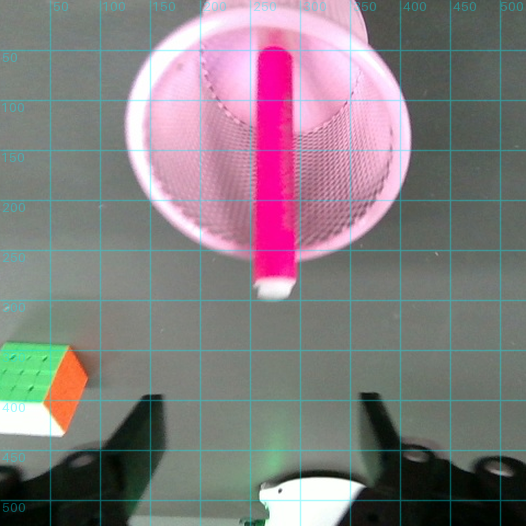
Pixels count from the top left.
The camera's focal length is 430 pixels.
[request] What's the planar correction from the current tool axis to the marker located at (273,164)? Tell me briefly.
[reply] Slide 0.005 m to the right and 0.100 m up.
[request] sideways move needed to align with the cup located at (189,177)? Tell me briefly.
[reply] Probably 0.029 m to the left.
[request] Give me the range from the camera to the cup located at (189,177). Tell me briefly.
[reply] Close to 0.168 m.
